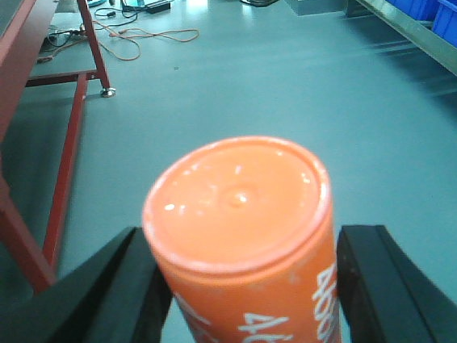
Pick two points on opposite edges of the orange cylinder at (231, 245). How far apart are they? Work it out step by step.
Actual span ≈ 4.6 cm
Endpoints: (151, 250), (334, 240)
Span in pixels = √((334 − 151)² + (250 − 240)²) = 183 px
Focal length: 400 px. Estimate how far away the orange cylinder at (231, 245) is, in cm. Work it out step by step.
Distance = focal length × actual span ÷ span in pixels = 400 × 4.6 ÷ 183 = 10.1 cm
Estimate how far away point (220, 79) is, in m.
2.173
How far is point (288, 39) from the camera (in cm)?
250.6
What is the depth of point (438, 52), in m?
1.808
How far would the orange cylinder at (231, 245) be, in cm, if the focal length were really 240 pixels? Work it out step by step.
Distance = focal length × actual span ÷ span in pixels = 240 × 4.6 ÷ 183 = 6.0 cm
